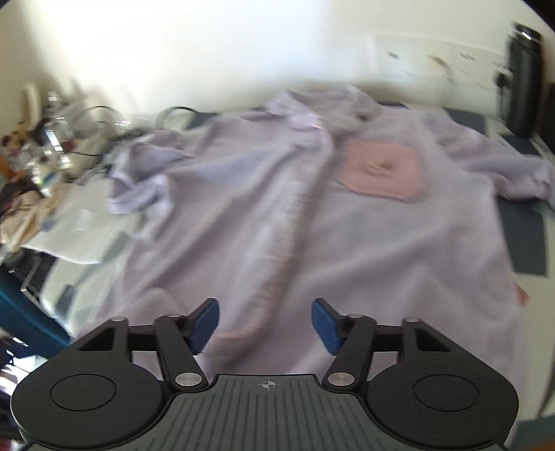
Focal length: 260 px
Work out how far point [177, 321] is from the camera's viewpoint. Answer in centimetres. 8.7 cm
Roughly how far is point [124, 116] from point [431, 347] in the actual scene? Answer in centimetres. 94.9 cm
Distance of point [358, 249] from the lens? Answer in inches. 9.5 in
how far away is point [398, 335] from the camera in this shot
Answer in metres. 0.075 m
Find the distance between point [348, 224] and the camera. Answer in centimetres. 26.7 cm
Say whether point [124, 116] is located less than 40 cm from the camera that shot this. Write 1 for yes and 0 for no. 0
